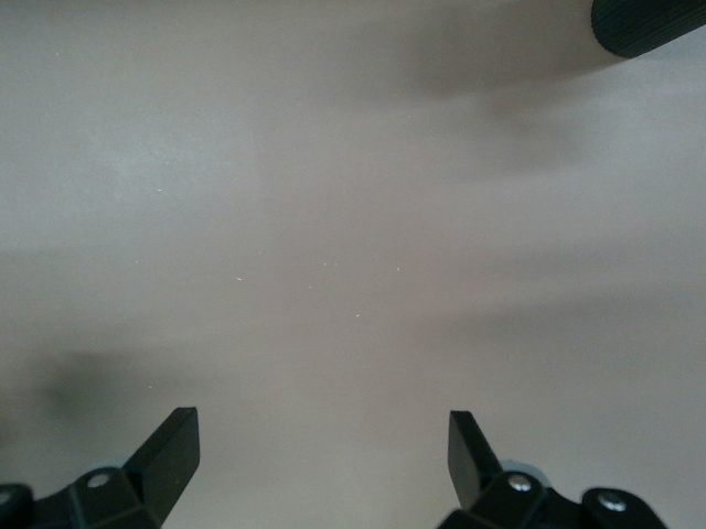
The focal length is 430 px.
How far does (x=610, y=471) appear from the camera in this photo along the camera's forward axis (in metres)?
0.583

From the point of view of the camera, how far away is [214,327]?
0.551 metres

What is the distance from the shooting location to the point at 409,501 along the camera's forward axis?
1.952 feet

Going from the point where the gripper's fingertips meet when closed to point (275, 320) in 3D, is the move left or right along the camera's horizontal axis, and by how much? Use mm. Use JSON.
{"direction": "left", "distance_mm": 92}

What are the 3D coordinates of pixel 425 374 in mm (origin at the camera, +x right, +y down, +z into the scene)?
(91, 142, 559)

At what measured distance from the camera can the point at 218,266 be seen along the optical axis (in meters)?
0.536

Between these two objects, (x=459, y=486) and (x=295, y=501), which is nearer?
(x=459, y=486)

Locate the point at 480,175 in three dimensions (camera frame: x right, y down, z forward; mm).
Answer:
(150, -109, 514)

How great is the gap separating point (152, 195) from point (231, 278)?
13.8 centimetres

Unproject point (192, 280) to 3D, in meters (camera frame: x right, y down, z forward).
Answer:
(-0.207, 0.018, 0.540)

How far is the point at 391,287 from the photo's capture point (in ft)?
1.768

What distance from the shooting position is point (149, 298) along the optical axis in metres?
0.544

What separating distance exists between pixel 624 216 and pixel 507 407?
0.932 feet

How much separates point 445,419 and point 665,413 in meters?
0.296

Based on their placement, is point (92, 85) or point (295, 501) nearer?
point (92, 85)

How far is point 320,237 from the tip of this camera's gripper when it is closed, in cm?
37.8

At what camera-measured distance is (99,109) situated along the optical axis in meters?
0.503

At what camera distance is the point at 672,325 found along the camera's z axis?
54.5 centimetres

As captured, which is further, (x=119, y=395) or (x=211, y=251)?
(x=119, y=395)

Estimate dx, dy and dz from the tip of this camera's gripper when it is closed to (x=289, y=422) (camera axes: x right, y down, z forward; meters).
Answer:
(-0.078, 0.151, 0.410)

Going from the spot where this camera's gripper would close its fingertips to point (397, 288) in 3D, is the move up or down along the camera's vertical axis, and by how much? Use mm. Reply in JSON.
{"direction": "up", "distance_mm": 32}

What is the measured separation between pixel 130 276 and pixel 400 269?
0.342m

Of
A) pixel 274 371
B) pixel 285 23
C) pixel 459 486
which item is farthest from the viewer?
pixel 274 371

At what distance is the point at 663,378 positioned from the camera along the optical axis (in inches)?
21.96

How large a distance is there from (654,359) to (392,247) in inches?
14.82

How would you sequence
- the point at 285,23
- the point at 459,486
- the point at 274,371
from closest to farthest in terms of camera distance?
the point at 459,486 < the point at 285,23 < the point at 274,371

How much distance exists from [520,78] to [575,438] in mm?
471
